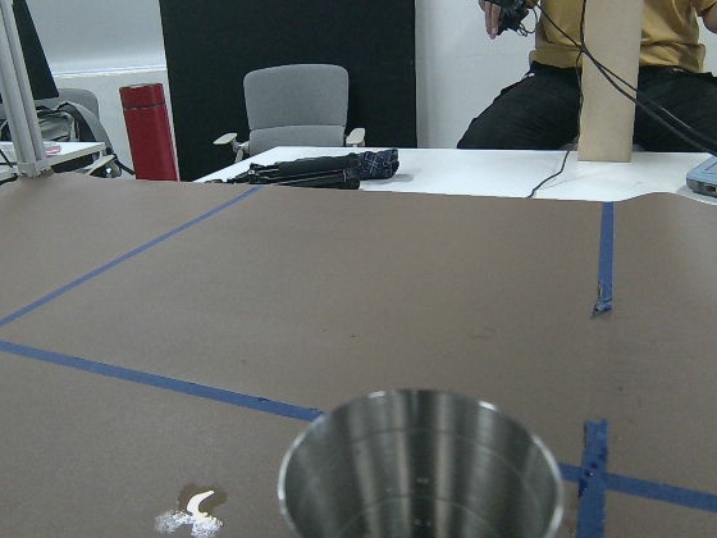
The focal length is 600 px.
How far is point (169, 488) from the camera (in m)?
0.267
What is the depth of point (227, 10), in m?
2.541
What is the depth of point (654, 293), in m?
0.405
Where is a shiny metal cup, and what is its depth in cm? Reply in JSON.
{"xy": [420, 464], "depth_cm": 12.5}
